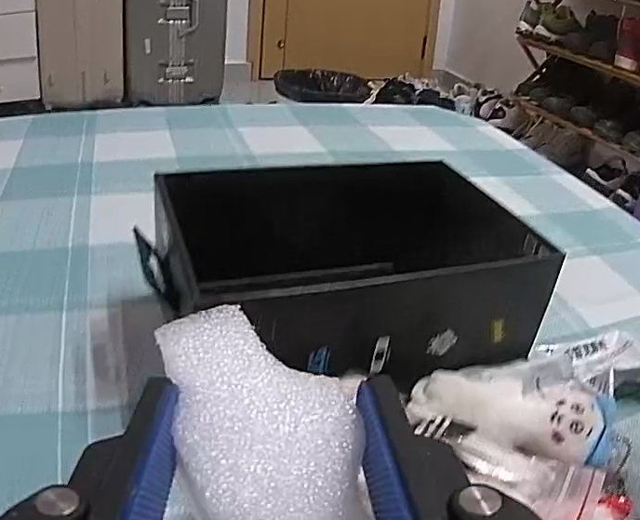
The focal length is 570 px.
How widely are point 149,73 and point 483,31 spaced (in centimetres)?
147.2

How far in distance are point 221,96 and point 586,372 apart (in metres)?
2.061

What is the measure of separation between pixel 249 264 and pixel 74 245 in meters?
0.124

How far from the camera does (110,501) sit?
77mm

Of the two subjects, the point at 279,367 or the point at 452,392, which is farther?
the point at 452,392

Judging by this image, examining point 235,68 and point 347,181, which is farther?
point 235,68

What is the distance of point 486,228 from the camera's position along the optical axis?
30.8 centimetres

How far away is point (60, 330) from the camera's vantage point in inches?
10.94

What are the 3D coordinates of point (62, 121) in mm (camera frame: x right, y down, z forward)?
(-278, -151, 564)

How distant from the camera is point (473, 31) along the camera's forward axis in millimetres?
2412

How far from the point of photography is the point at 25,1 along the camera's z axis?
154.3cm

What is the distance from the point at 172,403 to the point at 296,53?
252.5cm

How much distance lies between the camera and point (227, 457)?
0.104 meters

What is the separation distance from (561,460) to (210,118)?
507mm

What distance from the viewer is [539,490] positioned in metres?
0.181

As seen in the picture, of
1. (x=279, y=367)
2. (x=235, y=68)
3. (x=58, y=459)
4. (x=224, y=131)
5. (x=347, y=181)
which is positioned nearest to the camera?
(x=279, y=367)

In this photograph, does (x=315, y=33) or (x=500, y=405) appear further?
(x=315, y=33)

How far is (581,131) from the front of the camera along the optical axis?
1.629 meters

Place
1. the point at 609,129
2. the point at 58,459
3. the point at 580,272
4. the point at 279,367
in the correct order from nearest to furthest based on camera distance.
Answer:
the point at 279,367 → the point at 58,459 → the point at 580,272 → the point at 609,129

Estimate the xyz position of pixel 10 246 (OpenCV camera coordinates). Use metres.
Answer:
(-0.205, -0.008, 0.341)

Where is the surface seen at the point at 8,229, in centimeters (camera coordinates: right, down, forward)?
(-21.7, -2.1, 35.8)

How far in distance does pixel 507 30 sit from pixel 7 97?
6.489 ft

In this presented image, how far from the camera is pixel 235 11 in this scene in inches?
89.03
